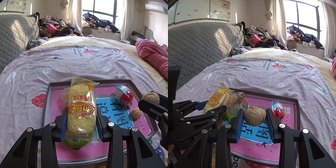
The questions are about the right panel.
What's the range from the camera to the walnut seen at column 254, row 116, in meters? approximately 0.096 meters
Which sits closer to the camera, the surface at column 222, row 70 or the surface at column 215, row 107, in this frame? the surface at column 215, row 107
What's the straight distance from the walnut seen at column 254, row 116 over to the surface at column 222, row 70, in meters? approximately 0.546 meters
